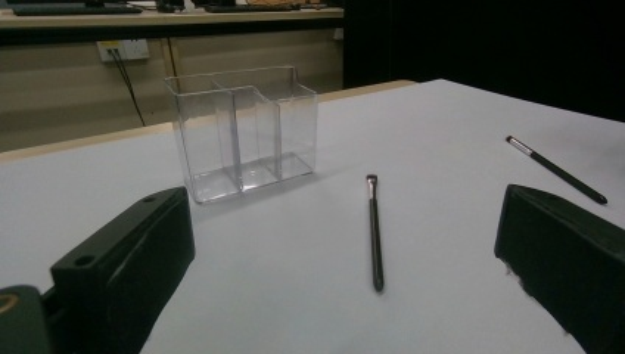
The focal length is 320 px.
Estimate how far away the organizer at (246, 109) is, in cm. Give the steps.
True span ≈ 12.7 cm
Edges: (178, 141), (315, 116)
Span in the image = √((315 - 178)² + (141 - 116)²) = 139 px
Depth = focal length · true span / span in the image = 320 · 12.7 / 139 = 29.2 cm
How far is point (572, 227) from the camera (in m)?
0.067
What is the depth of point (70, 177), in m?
0.330
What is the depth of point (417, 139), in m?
0.428
